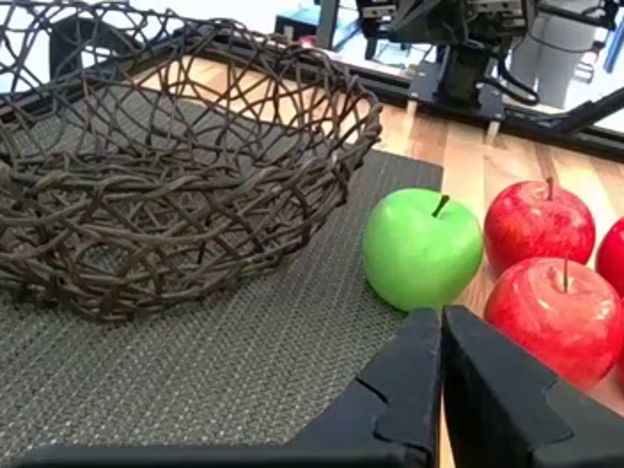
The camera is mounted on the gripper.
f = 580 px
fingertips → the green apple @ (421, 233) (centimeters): 24
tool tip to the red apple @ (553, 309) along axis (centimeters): 18
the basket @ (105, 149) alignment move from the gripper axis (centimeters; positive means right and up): [-24, -4]
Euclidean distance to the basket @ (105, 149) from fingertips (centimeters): 44
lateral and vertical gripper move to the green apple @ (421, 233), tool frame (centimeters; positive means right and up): [1, -7]
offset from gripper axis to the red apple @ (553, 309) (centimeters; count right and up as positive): [8, -9]
